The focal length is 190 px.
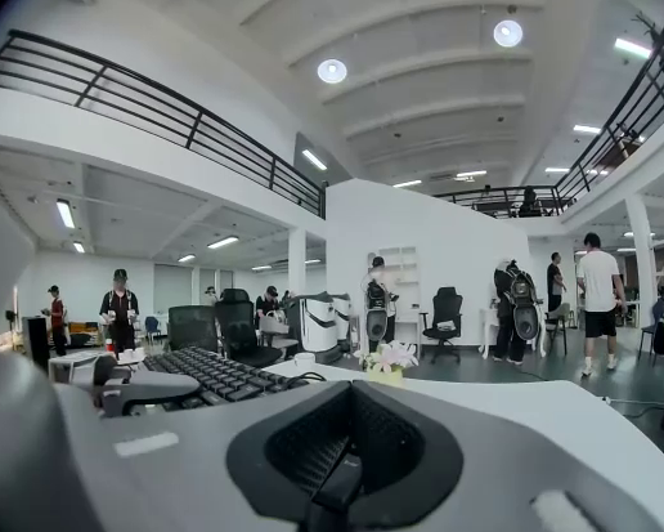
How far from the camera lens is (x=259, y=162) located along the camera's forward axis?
3.083m

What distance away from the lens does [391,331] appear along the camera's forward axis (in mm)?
2514

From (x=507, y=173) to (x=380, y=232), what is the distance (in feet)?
19.264

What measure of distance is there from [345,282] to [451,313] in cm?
193.7

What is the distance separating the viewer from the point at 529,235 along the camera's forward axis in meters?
2.458

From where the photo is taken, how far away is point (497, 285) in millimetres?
2121

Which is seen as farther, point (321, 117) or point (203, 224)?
point (321, 117)

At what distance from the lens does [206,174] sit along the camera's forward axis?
211.7 cm

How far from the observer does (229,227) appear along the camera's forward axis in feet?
12.126

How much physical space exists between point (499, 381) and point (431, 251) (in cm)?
215.9

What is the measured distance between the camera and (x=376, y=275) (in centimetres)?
268.2

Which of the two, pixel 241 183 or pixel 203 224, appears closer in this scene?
pixel 241 183

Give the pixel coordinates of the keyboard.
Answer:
(200, 374)

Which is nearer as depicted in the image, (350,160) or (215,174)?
(215,174)

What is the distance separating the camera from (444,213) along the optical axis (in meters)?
2.967

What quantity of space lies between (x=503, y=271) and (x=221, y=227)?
15.662 ft

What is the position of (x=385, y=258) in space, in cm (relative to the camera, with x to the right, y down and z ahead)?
(93.4, -14.5, 332.1)

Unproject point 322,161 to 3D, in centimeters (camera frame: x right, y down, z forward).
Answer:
(-32.8, -314.7, 557.9)
